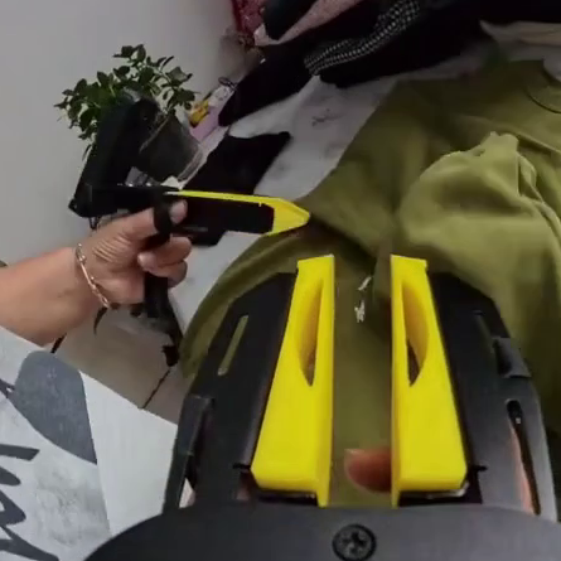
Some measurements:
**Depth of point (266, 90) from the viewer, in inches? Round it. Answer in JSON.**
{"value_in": 45}

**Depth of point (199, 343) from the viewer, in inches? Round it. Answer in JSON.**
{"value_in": 24}

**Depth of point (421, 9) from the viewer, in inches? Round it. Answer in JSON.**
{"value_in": 22}

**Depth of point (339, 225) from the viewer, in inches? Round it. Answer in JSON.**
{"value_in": 20}

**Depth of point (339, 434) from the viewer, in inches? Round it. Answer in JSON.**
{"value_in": 14}

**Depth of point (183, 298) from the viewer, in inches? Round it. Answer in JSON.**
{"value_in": 30}

